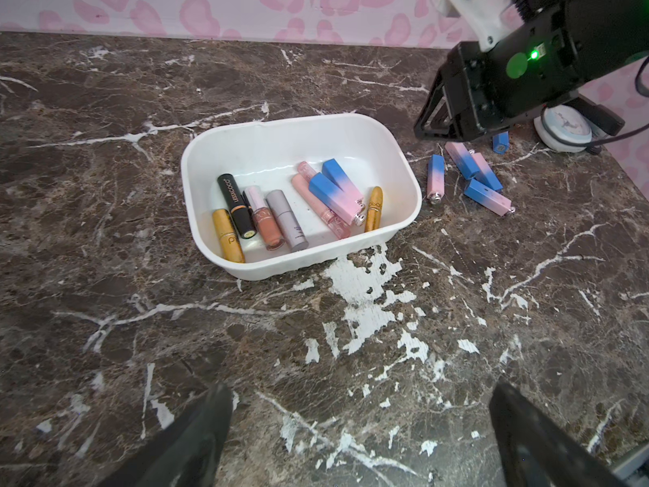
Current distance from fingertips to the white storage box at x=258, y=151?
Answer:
0.318m in a straight line.
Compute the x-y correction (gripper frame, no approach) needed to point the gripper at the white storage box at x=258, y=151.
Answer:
It's 0.130m to the left and 0.028m up in the gripper's frame.
